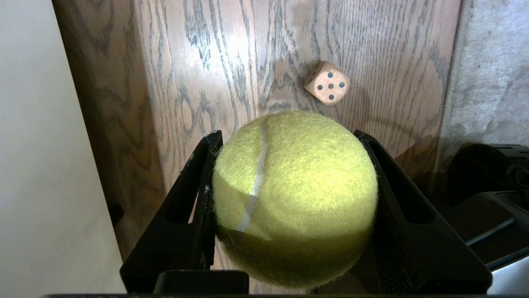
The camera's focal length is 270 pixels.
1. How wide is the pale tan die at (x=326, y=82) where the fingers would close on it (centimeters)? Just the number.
5.5
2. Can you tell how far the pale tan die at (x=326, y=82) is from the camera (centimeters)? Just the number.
36.9
